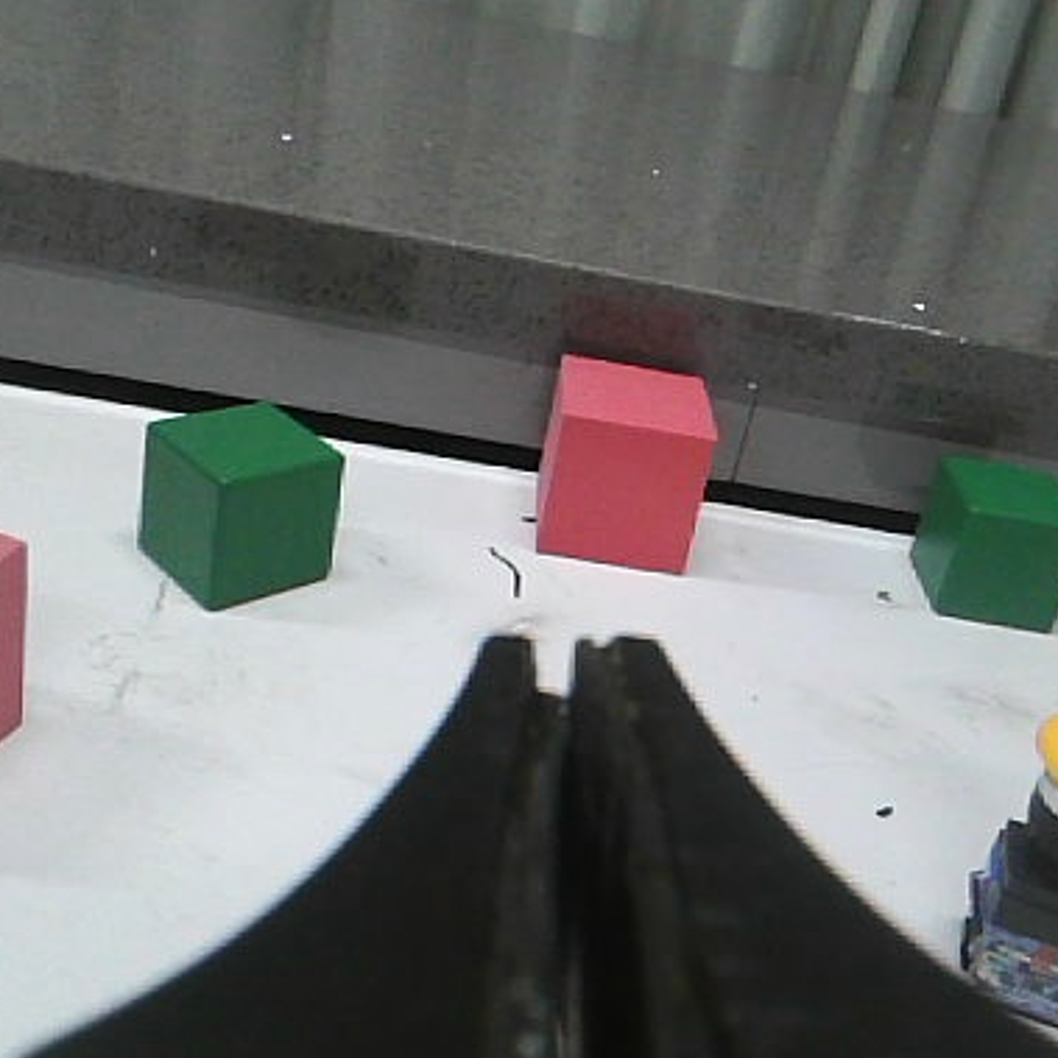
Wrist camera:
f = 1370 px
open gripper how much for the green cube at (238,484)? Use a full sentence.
From the image, the width of the green cube at (238,484) is estimated at 64 mm.

